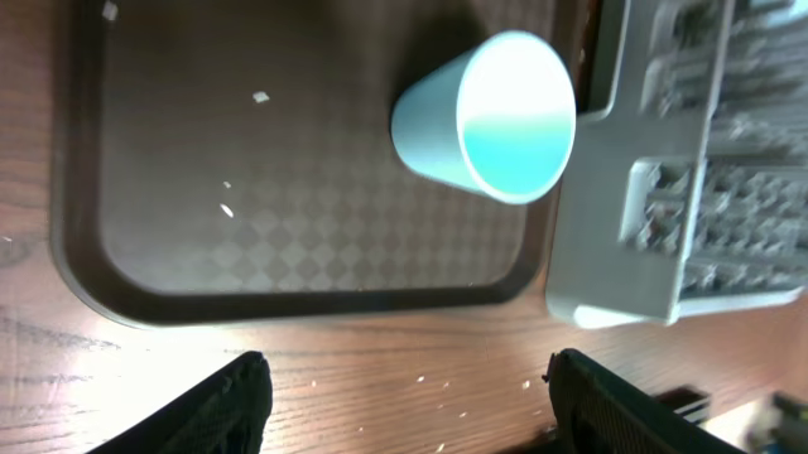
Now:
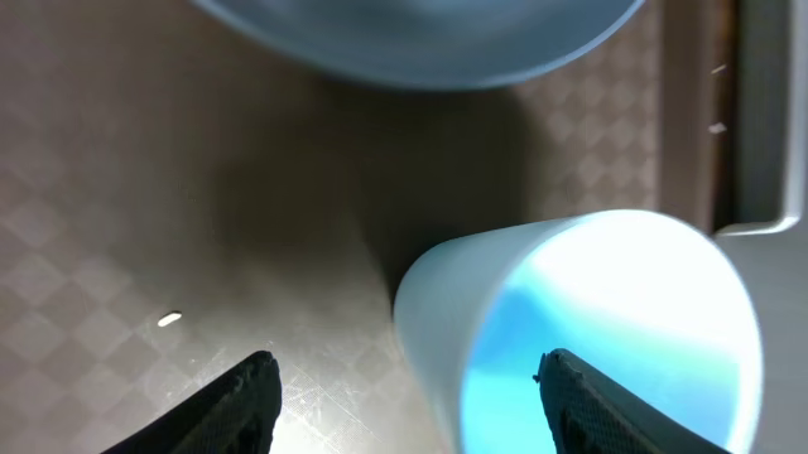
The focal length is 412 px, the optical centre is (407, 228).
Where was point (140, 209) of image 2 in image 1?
[246, 24]
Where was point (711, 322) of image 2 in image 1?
[561, 111]
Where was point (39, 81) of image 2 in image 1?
out of view
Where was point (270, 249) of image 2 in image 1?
[322, 68]
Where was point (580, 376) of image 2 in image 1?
on the gripper
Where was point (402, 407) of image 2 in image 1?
[389, 187]
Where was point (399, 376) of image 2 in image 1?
[389, 167]
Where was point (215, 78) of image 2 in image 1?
out of view
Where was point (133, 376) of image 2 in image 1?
[235, 133]
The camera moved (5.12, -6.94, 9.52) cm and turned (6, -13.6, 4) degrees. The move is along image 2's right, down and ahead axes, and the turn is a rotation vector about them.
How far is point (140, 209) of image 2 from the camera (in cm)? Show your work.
Match in image 1: (246, 24)
Lens distortion: small
Without the rotation = (246, 24) rotated by (-6, 13.6, -4) degrees = (344, 93)
Shift in x = 344 - 140 = 204 px
Pixels from centre = 344 - 407 = -63 px
Depth = (focal length × move right - pixels from centre × move ahead) / shift = (412 × 5.12 - (-63) × 9.52) / 204 = (2109.44 - (-599.76)) / 204 = 2709.2 / 204 = 13.3 cm
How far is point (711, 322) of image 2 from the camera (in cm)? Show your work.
Match in image 1: (561, 111)
Lens distortion: small
Without the rotation = (561, 111) rotated by (-6, 13.6, -4) degrees = (671, 130)
Shift in y = 130 - 322 = -192 px
Pixels from centre = 130 - 228 = -98 px
Depth = (focal length × move down - pixels from centre × move ahead) / shift = (412 × (-6.94) - (-98) × 9.52) / (-192) = (-2859.28 - (-932.96)) / (-192) = -1926.32 / (-192) = 10.0 cm
